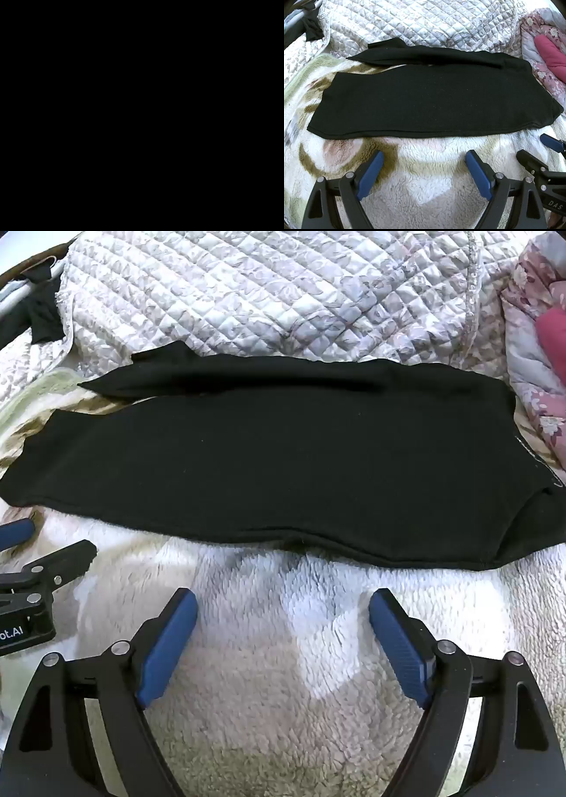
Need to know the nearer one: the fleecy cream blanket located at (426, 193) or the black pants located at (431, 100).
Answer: the fleecy cream blanket
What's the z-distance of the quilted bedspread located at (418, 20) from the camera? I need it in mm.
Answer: about 294 millimetres
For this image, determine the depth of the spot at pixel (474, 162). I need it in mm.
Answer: about 86 millimetres
